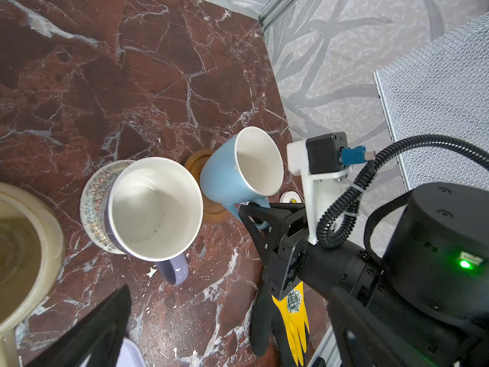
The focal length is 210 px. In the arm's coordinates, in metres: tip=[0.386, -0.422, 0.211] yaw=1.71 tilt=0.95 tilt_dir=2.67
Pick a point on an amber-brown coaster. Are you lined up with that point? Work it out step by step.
Amber-brown coaster: at (215, 212)
Where the gripper would land if lowered straight down: (122, 267)
Gap right in the picture ≈ 0.122 m
Gap up in the picture ≈ 0.069 m
Picture right, in the arm's axes = (cos(yaw), sin(yaw)) = (cos(1.71), sin(1.71)) = (-0.139, 0.990)
Picture up, in the arm's axes = (-sin(yaw), cos(yaw)) = (-0.990, -0.139)
Move = gap right × picture right + gap up × picture up = 0.122 × (-0.139, 0.990) + 0.069 × (-0.990, -0.139) = (-0.085, 0.111) m
New position = tip + move = (0.386, -0.422) + (-0.085, 0.111) = (0.301, -0.311) m
Distance to move = √((-0.085)² + 0.111²) = 0.140 m
Lined up (within 0.02 m)? 0.140 ≥ 0.02, so no
